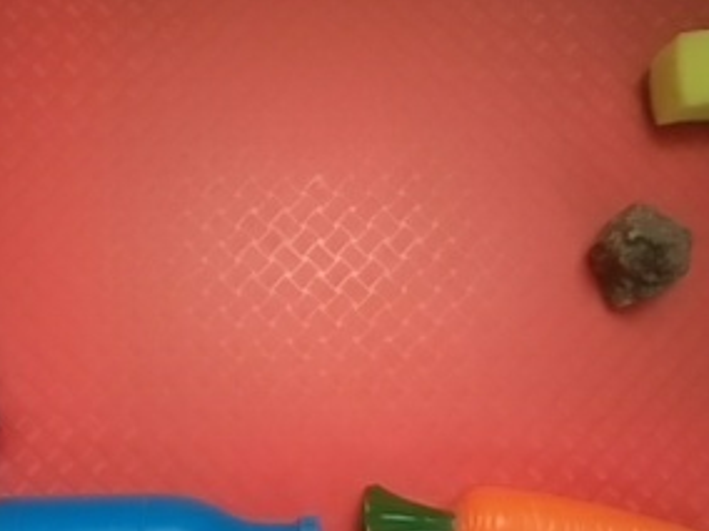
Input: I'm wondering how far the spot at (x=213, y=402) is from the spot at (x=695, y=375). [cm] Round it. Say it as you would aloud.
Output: Seventeen centimetres
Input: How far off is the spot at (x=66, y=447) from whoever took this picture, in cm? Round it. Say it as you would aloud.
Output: Twenty-eight centimetres
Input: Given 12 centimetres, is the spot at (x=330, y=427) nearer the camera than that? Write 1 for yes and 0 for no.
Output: 0
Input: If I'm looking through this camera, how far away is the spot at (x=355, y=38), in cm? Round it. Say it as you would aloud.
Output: Thirty-two centimetres
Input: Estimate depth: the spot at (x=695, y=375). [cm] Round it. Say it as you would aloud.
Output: Thirty centimetres
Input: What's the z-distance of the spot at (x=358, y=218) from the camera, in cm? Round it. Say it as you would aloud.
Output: Thirty-one centimetres
